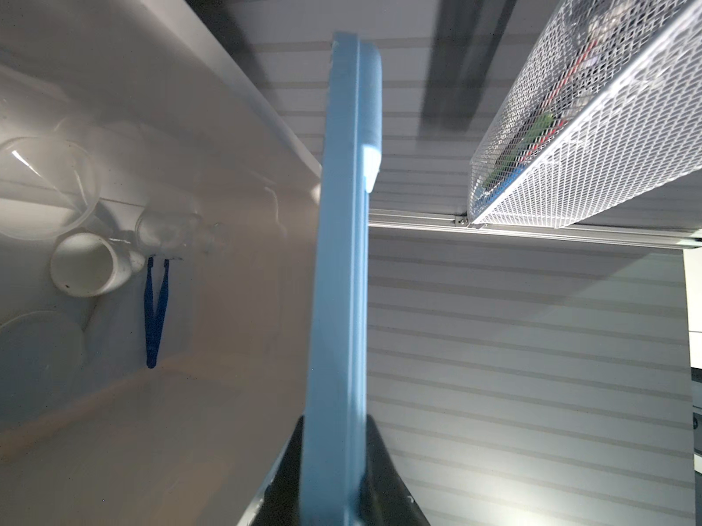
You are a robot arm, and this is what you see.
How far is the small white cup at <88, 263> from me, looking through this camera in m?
About 0.218 meters.
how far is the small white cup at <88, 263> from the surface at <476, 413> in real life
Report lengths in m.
About 0.818 meters.
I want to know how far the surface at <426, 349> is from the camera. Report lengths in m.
About 0.788 meters.
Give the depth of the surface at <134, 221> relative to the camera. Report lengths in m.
About 0.267 meters.
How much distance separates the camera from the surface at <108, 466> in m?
About 0.189 meters.
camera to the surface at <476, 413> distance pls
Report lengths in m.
About 0.752 meters.
